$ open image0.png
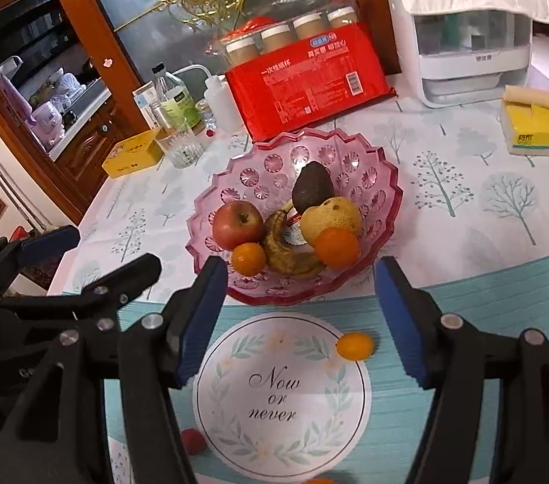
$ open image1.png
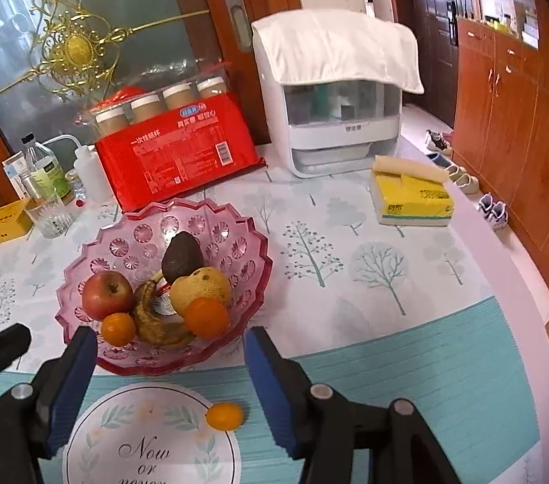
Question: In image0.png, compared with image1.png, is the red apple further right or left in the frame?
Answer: right

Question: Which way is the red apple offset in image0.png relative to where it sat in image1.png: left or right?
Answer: right

